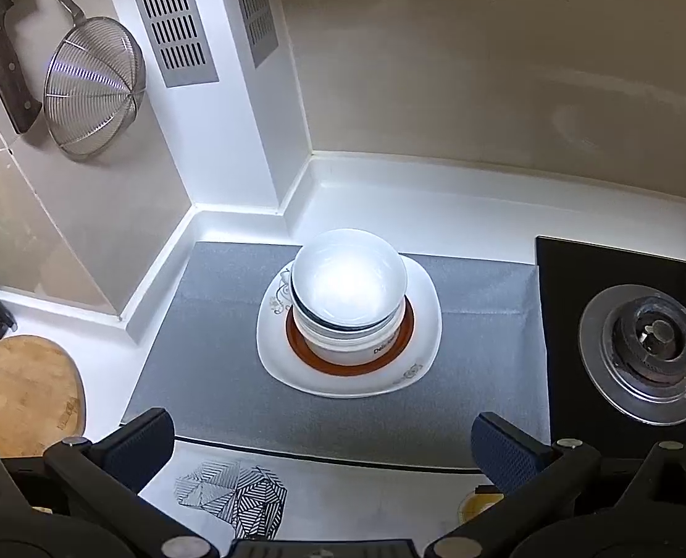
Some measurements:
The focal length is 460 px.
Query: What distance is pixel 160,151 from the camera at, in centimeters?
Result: 58.4 centimeters, roughly.
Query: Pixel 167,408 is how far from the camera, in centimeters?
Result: Depth: 51.4 centimeters.
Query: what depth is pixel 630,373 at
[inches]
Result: About 18.0 inches.
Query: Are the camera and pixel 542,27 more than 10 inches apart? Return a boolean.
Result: True
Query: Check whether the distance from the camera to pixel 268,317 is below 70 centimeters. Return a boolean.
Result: True
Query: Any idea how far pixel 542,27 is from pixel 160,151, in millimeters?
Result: roughly 524 millimeters
